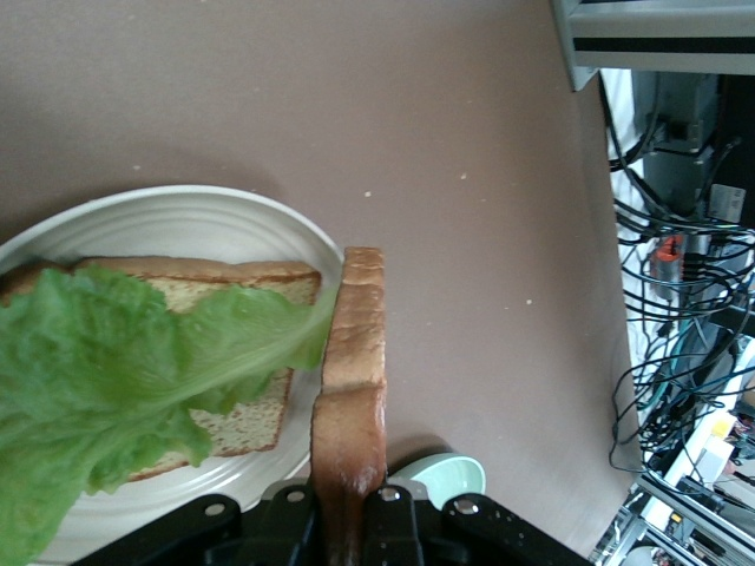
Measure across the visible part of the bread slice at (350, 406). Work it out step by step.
Physical span ≈ 1.8 cm
Edge pixels: (315, 406), (383, 406)
Span in pixels = 383 - 315 = 68 px
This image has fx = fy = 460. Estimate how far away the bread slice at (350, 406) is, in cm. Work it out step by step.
Depth = focal length · physical span / span in pixels = 460 · 1.8 / 68 = 12.2 cm
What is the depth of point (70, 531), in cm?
21.5
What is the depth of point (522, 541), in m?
0.097
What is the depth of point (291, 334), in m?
0.217
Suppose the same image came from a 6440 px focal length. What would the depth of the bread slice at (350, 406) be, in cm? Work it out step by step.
Depth = focal length · physical span / span in pixels = 6440 · 1.8 / 68 = 170.5 cm
